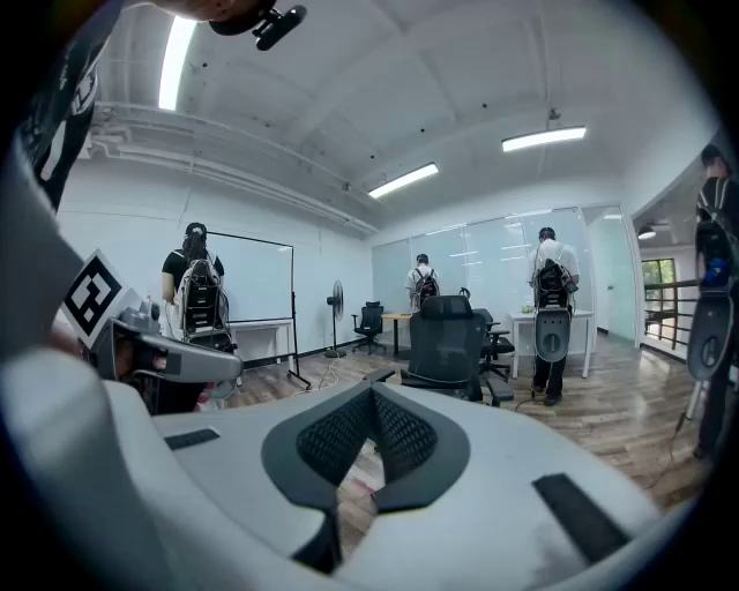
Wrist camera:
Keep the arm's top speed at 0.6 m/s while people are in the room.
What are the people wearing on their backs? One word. Backpacks
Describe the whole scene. A fisheye view shows a bright room with white walls, a wood-look floor, a whiteboard and a glass partition. Several people wearing backpack-like gear stand around the room, some at tables, with dark office chairs and a standing fan nearby. A pale gripper with dark textured fingers fills the foreground.
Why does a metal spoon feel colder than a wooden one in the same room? Metal conducts heat away from your hand faster than wood does.
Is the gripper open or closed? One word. Closed
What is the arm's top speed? 0.6 m/s
distance the chair near column 449, row 343 and the spot at column 386, row 304
Use metres. Answer in a sentence. The actual distance between the chair near column 449, row 343 and the spot at column 386, row 304 is close to 3.13 meters.
